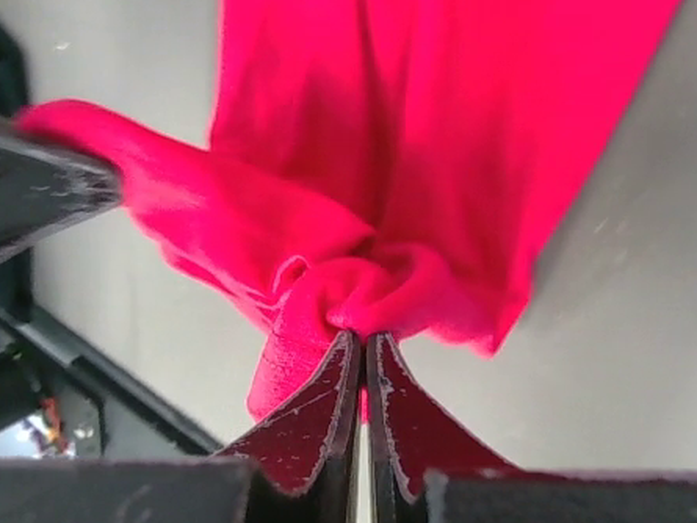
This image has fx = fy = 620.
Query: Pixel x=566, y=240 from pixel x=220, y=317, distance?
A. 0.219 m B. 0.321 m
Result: A
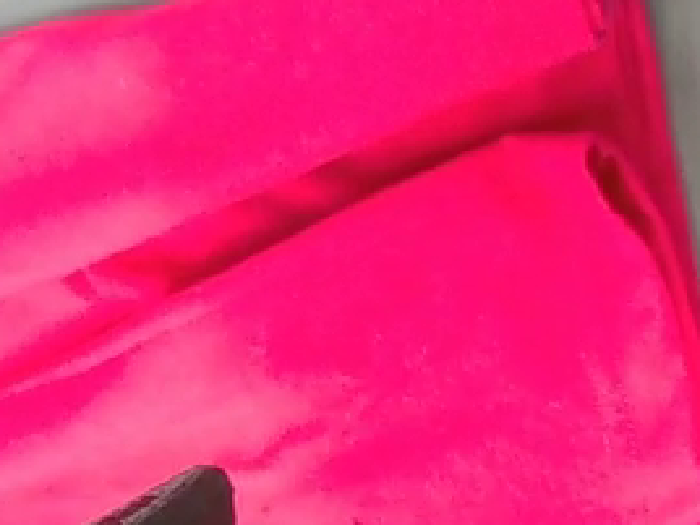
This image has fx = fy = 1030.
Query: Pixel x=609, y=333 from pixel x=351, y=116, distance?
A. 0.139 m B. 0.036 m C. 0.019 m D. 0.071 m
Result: D
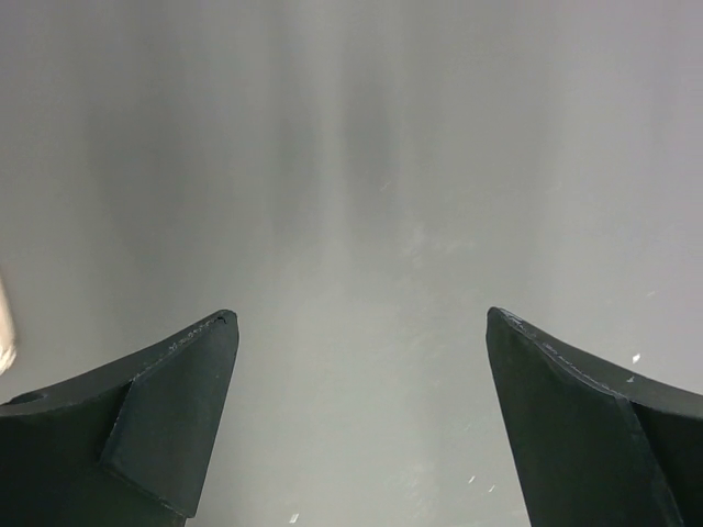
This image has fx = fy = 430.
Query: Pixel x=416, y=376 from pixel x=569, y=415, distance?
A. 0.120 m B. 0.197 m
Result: B
